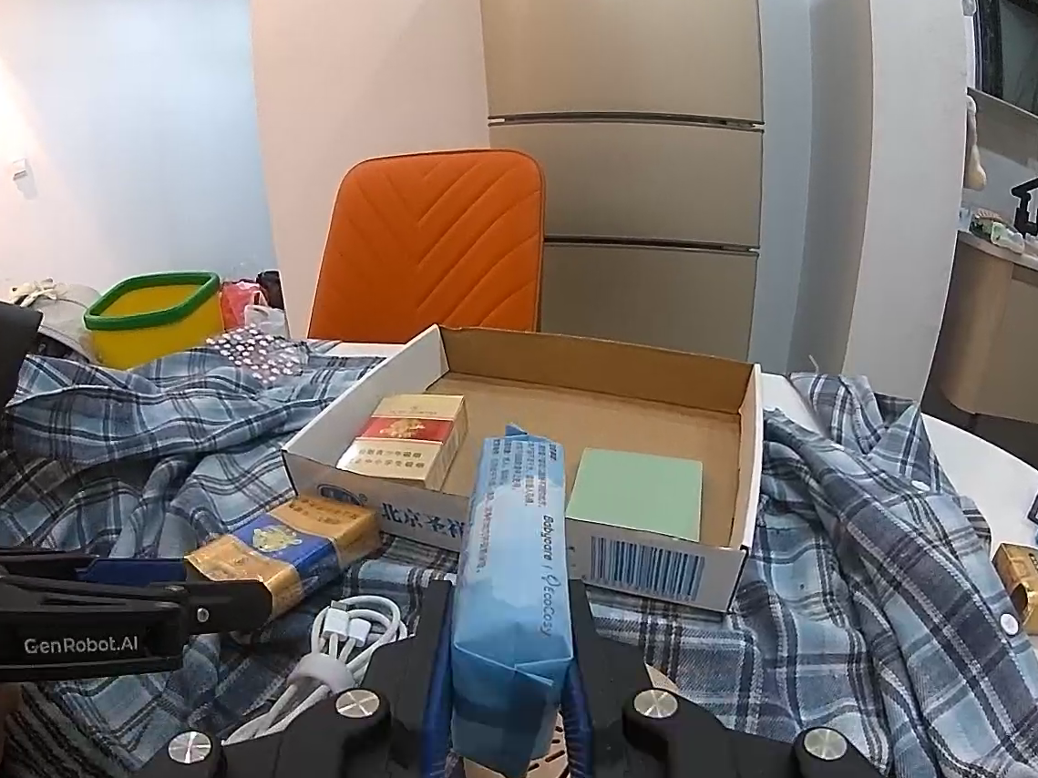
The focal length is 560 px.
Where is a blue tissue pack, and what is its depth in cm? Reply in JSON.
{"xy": [512, 644], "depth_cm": 9.0}
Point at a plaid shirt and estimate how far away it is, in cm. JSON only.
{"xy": [871, 599], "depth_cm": 21.0}
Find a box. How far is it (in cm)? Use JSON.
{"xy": [578, 394], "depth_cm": 39.2}
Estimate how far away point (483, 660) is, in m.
0.089
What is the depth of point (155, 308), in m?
0.484
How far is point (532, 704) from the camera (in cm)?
9.0
